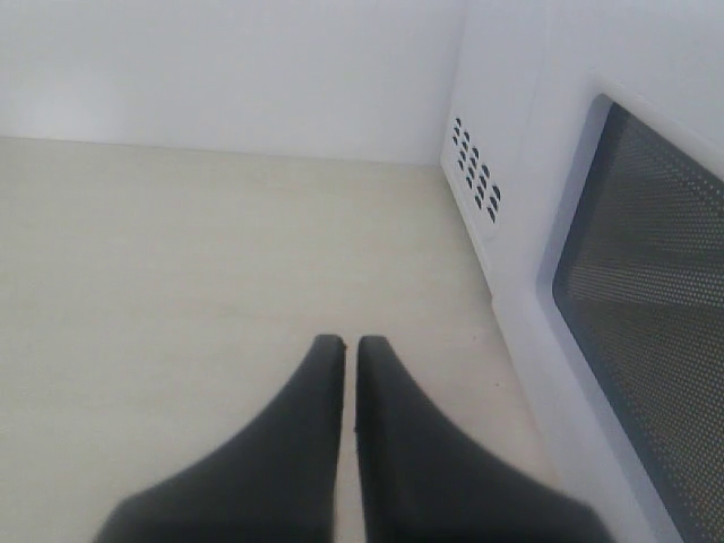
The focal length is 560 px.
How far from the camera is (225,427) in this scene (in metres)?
0.33

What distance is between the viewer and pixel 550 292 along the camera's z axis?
0.36 meters

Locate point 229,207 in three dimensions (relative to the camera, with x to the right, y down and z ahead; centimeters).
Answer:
(-13.1, -3.9, 55.7)

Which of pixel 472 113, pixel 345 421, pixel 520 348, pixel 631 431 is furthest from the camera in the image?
pixel 472 113

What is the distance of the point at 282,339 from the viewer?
40.1cm

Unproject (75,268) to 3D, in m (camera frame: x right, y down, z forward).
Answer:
(-0.230, 0.018, 0.454)

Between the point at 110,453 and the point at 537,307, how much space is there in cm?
27.0

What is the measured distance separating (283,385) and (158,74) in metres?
0.41

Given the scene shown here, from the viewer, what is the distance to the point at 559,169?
13.35 inches

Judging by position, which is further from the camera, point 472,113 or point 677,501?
point 472,113

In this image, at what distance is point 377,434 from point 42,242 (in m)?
0.49

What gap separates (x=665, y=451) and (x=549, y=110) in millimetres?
206

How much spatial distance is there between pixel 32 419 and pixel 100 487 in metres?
0.07

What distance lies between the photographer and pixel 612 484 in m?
0.26

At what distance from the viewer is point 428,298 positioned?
45.4 centimetres

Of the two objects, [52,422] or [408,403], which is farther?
[52,422]

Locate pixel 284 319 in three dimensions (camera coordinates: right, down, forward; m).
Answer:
(-0.057, 0.055, 0.419)

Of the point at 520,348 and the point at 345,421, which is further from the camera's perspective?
the point at 520,348

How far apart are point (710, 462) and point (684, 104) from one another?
13.7 centimetres

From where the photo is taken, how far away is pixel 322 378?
9.5 cm

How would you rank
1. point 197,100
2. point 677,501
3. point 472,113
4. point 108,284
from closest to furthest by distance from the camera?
1. point 677,501
2. point 108,284
3. point 472,113
4. point 197,100

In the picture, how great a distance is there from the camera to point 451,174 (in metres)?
0.59

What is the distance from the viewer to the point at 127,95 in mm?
624
